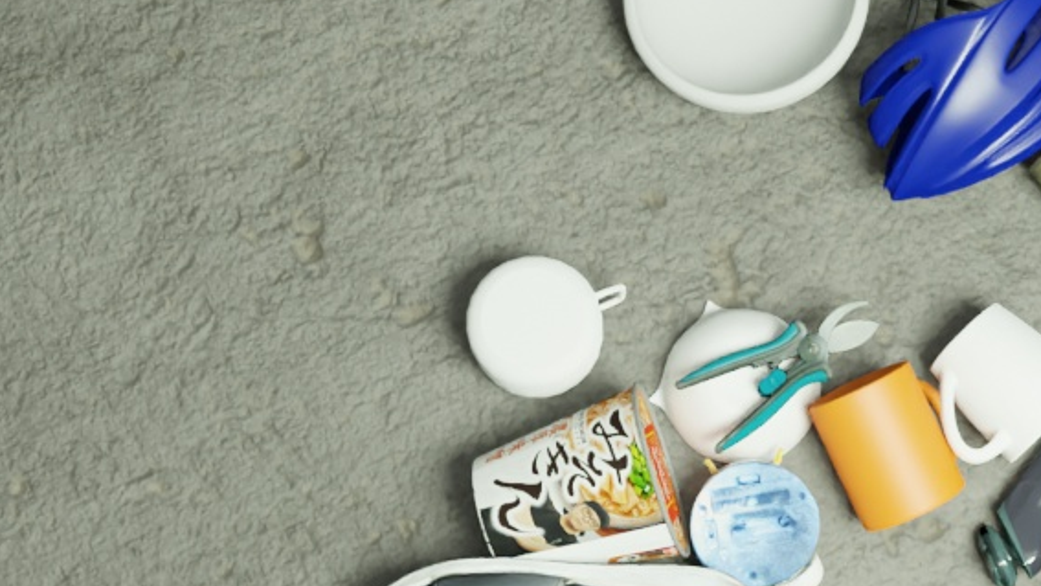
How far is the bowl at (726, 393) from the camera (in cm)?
119.6
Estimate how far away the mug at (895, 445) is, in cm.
118.6
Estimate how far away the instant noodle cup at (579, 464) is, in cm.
114.8
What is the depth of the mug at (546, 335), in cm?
118.4
